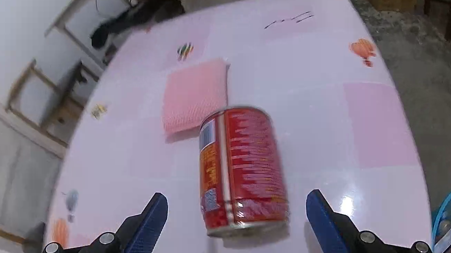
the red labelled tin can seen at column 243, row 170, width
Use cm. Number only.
6.1
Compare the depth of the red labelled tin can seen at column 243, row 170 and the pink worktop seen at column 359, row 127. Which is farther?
pink worktop
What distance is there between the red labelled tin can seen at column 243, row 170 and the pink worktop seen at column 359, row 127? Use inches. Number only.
5.0
